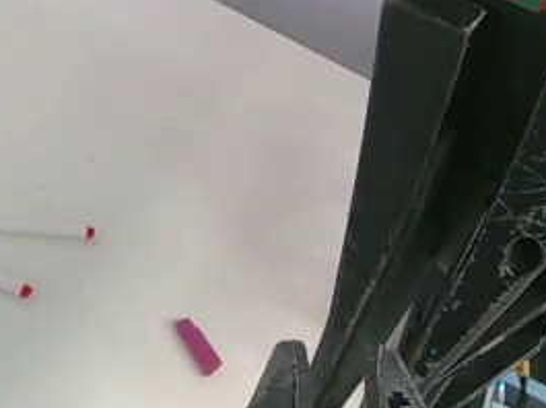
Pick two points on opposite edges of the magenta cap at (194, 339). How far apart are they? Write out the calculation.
Real size ≈ 4.4 cm
Edge pixels: (181, 318), (214, 373)
Size in the image = sqrt((214 - 181)^2 + (373 - 318)^2) = 64 px
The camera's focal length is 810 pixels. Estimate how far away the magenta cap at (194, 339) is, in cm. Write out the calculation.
Distance = focal length * real size / size in the image = 810 * 4.4 / 64 = 55.7 cm
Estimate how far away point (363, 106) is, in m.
0.737
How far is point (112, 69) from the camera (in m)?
0.651
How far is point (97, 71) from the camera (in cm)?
64.4
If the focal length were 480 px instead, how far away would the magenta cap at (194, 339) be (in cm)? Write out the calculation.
Distance = focal length * real size / size in the image = 480 * 4.4 / 64 = 33.0 cm
